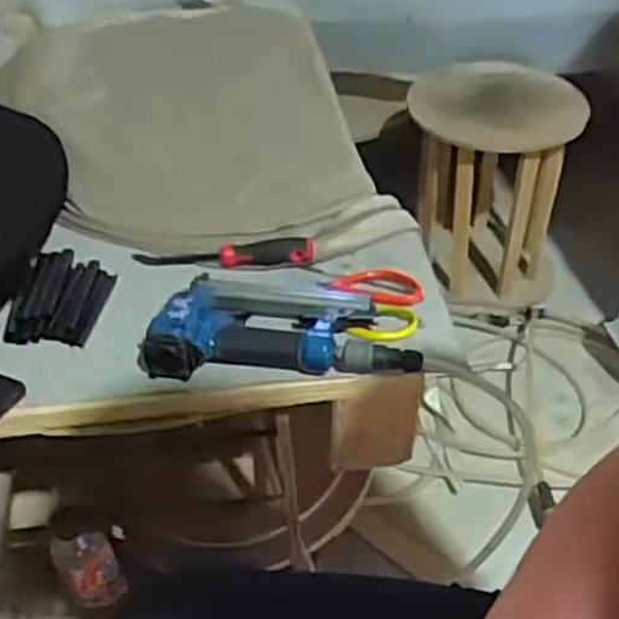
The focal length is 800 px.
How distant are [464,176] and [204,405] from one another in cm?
93.5

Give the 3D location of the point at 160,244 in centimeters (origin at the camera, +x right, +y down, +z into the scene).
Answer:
(-16.6, -6.9, 95.1)

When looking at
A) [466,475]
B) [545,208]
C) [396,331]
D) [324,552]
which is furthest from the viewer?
[545,208]

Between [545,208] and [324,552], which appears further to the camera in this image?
[545,208]

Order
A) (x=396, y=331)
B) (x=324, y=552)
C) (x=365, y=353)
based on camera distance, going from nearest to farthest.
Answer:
(x=365, y=353) < (x=396, y=331) < (x=324, y=552)

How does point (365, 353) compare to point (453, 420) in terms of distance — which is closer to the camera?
point (365, 353)

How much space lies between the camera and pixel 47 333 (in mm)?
829

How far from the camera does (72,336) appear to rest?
32.67 inches

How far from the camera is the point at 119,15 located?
5.341ft

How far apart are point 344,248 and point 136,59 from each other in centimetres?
60.7

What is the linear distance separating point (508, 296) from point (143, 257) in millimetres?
880

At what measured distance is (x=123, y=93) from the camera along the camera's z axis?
1404mm

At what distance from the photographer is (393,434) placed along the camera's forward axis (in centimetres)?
83.5

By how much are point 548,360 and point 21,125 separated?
0.93m

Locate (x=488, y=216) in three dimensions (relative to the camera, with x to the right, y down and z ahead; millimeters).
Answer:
(377, -189, 1687)

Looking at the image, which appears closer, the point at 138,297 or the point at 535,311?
the point at 138,297

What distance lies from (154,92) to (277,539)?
0.76m

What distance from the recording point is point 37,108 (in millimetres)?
1119

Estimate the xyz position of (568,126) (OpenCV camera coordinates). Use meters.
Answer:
(0.425, -0.295, 1.331)

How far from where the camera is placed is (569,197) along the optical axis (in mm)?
1701

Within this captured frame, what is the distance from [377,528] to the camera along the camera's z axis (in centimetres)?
118.9

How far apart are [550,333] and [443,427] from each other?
1.103 feet

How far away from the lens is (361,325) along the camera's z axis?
2.650ft
